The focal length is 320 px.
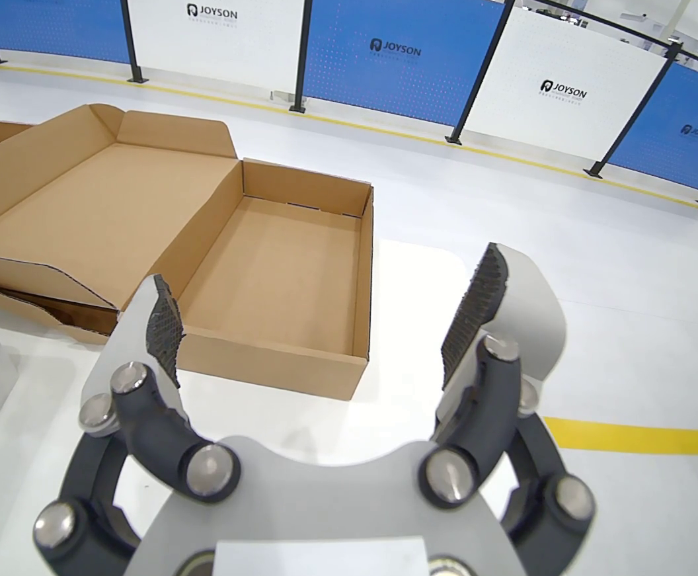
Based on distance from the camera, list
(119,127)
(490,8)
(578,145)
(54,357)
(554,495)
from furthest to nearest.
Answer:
1. (578,145)
2. (490,8)
3. (119,127)
4. (54,357)
5. (554,495)

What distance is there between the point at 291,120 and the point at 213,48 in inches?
33.48

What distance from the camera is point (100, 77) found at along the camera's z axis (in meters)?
2.25

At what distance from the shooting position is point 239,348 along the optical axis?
0.850 feet

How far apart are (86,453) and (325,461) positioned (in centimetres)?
22.8

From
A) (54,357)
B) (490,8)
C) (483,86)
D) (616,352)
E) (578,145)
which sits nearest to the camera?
(54,357)

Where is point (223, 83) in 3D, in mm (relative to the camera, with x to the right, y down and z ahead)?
(-1053, -1682, 2403)

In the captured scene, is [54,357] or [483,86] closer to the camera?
[54,357]

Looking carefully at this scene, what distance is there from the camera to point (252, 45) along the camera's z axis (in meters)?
2.17

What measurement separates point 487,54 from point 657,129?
1697mm

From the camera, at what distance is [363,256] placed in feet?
1.35

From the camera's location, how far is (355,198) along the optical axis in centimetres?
48.9

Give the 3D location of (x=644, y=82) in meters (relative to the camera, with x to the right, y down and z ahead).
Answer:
(2.316, -1.578, 2.240)

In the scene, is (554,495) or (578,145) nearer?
(554,495)

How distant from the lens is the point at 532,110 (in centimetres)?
244.1

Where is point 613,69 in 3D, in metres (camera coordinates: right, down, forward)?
(2.014, -1.641, 2.192)

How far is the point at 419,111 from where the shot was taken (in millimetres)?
2461

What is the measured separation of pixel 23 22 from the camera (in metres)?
2.03

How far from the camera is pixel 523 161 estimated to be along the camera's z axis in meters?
2.54

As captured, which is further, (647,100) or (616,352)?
(647,100)

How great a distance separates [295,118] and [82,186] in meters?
2.26

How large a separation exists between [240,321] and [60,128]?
37.3 centimetres

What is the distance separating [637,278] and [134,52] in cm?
378.3
